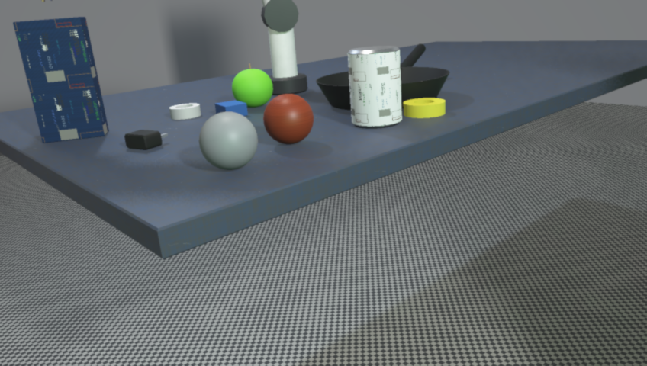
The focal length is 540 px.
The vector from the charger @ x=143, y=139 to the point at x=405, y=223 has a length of 192.0 centimeters.
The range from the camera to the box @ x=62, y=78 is 83.0 centimeters.
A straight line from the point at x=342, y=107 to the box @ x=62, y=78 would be 44.8 centimeters long.
